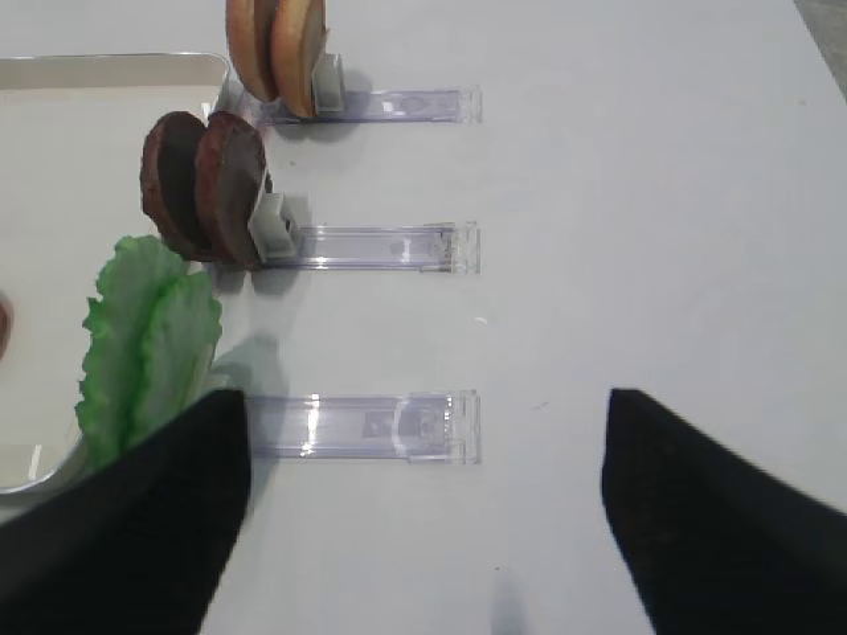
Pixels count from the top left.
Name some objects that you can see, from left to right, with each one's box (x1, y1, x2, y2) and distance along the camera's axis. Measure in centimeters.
- white tray: [0, 53, 229, 493]; 51.2 cm
- green toy lettuce: [75, 235, 221, 468]; 27.2 cm
- toy burger bun: [140, 112, 213, 261]; 35.8 cm
- toy burger bun: [195, 112, 266, 270]; 36.0 cm
- toy burger bun: [226, 0, 279, 102]; 43.0 cm
- clear plastic rail: [237, 86, 482, 128]; 50.8 cm
- clear plastic rail: [247, 392, 480, 464]; 34.6 cm
- clear plastic rail: [265, 222, 480, 274]; 42.2 cm
- toy burger bun: [271, 0, 327, 118]; 44.0 cm

